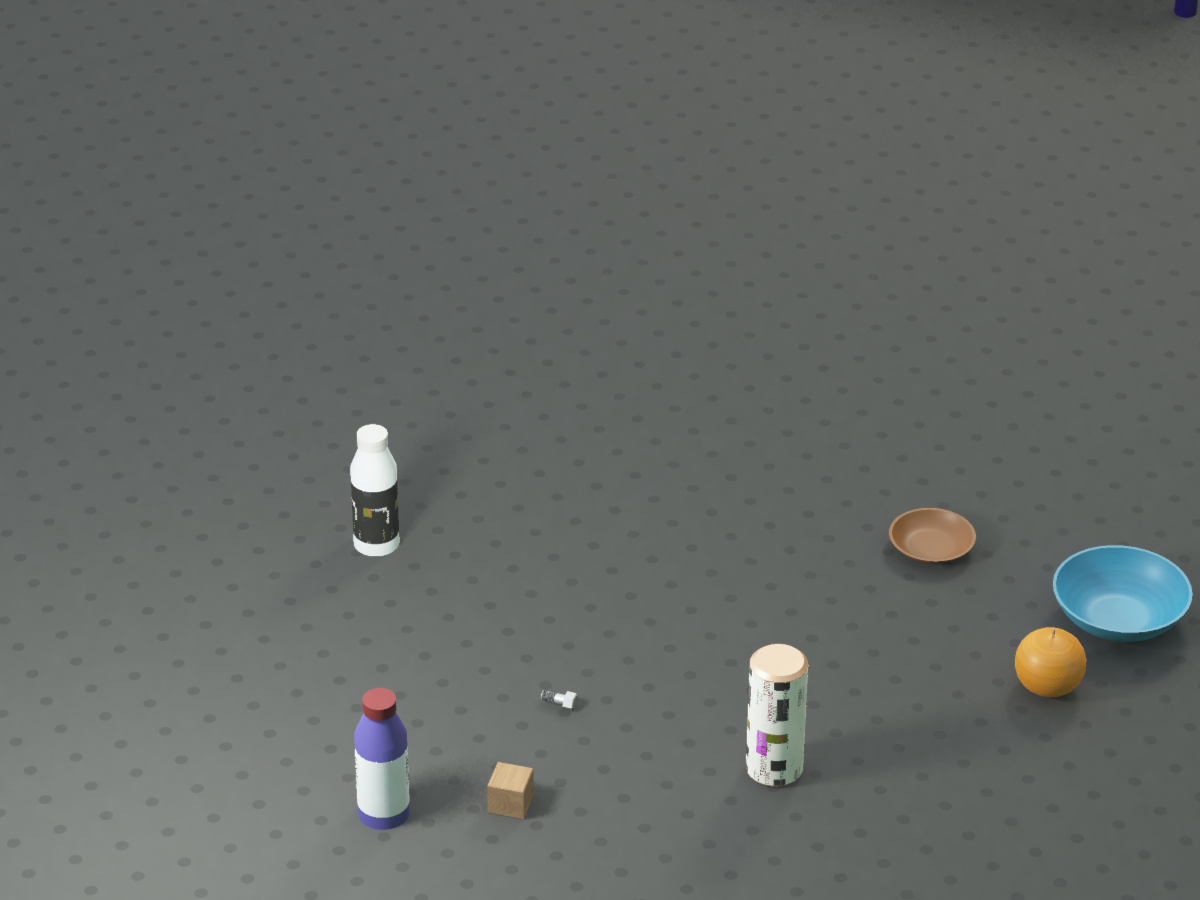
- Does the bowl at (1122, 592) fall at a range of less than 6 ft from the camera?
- no
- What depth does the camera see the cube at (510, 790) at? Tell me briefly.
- The camera depth at the cube at (510, 790) is 10.8 ft.
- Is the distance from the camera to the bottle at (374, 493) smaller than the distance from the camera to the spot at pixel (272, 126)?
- yes
